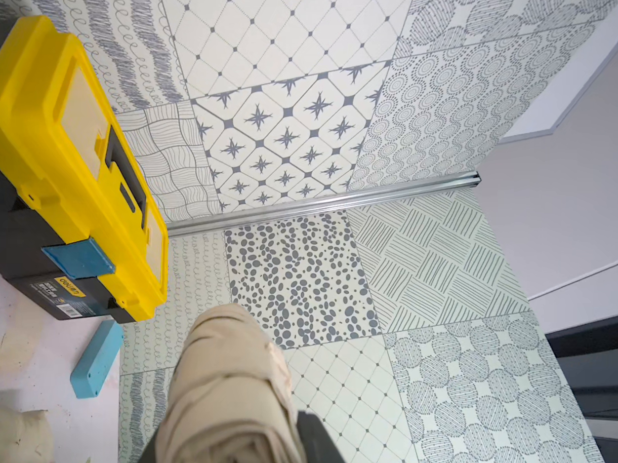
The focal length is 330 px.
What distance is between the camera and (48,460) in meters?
0.330

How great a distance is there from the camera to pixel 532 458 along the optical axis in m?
0.736

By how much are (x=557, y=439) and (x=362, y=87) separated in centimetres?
74.2

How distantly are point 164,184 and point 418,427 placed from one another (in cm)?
73.2

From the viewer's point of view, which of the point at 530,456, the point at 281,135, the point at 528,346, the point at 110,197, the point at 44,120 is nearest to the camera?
the point at 44,120

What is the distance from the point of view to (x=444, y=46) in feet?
2.007

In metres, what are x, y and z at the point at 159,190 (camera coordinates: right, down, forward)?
(-0.351, -0.090, 0.729)

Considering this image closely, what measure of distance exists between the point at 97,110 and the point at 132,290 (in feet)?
0.721

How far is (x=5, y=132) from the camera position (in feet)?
0.699

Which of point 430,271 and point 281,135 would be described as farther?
point 430,271

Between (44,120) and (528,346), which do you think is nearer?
(44,120)

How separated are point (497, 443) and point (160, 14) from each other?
0.927m

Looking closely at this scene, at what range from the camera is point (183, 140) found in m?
0.614

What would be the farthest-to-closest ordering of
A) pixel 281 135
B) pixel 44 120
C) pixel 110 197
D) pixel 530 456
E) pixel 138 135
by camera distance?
pixel 530 456
pixel 281 135
pixel 138 135
pixel 110 197
pixel 44 120

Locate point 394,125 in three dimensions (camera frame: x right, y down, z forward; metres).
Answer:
(0.165, -0.204, 0.753)

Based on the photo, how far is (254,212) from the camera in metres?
0.901

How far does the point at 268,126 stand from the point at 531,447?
783 millimetres

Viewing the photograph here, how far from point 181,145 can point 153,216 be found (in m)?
0.192

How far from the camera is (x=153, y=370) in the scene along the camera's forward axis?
731 mm

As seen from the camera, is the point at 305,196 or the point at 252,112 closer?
the point at 252,112

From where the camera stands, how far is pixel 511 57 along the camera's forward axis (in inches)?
26.63

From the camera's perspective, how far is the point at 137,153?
0.609m

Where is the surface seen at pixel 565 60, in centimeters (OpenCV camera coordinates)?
(44.4, -28.4, 72.6)
